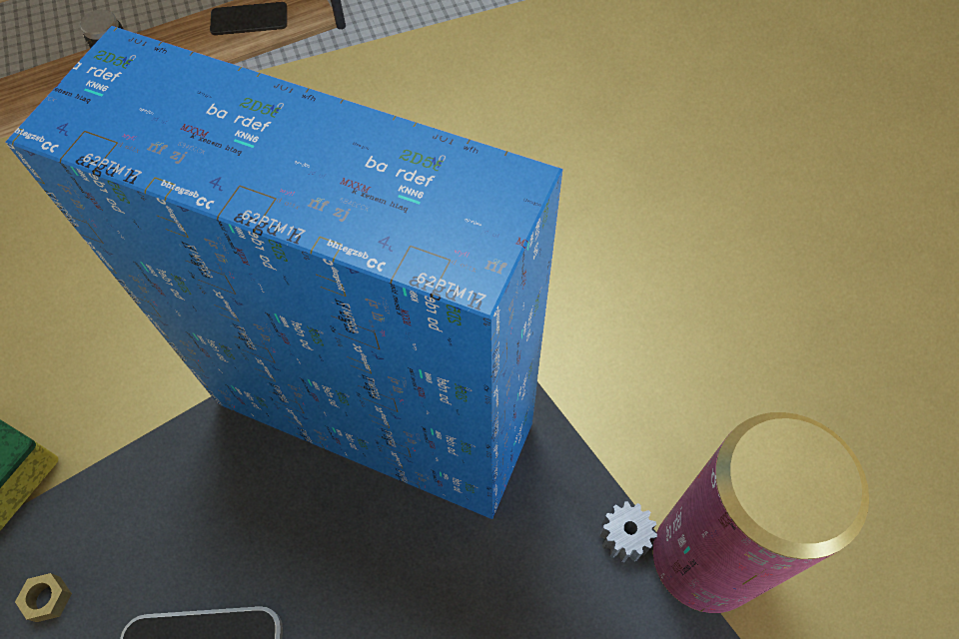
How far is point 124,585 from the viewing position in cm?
39.0

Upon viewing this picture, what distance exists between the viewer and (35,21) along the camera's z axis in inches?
59.29

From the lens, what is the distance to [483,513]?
39.9cm

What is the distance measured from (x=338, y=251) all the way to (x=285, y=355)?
0.103 meters

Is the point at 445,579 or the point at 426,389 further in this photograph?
the point at 445,579

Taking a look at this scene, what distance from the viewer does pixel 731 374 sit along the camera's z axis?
1.441 ft

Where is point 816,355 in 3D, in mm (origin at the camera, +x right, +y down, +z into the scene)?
(191, 21, 444)

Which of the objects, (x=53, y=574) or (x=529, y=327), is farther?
(x=53, y=574)

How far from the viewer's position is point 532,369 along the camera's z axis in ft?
1.125

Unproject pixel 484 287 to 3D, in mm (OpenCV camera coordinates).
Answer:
(2, -9, 217)

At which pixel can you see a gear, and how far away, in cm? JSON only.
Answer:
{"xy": [633, 525], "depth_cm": 38.7}

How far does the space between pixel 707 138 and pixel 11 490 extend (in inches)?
18.05

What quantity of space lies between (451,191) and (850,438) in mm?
298

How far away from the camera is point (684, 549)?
0.331 meters

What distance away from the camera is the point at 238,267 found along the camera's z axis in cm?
25.4

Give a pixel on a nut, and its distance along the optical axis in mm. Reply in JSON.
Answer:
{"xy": [33, 592], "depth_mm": 383}

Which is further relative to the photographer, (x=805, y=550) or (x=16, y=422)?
(x=16, y=422)

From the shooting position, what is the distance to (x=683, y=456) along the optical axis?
417 mm

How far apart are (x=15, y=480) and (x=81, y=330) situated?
0.098m
